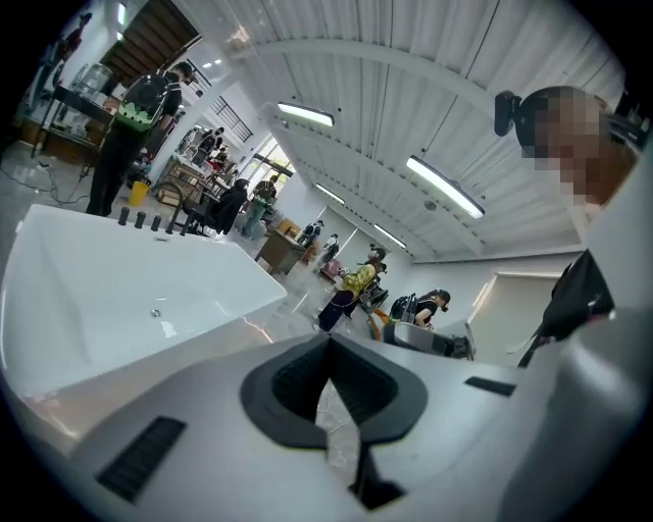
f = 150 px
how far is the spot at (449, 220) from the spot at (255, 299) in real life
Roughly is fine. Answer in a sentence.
The actual distance between the spot at (255, 299) and the spot at (449, 220) is close to 2.91 meters.
